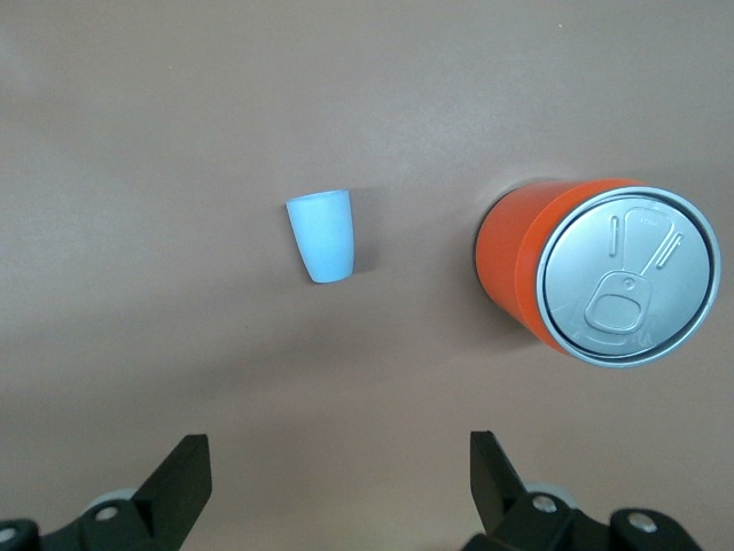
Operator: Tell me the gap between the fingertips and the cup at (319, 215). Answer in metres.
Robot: 0.375 metres
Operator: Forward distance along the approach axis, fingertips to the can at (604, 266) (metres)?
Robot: 0.232 metres
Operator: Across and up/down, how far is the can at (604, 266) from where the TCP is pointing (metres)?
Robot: 0.221 metres right; 0.042 metres up
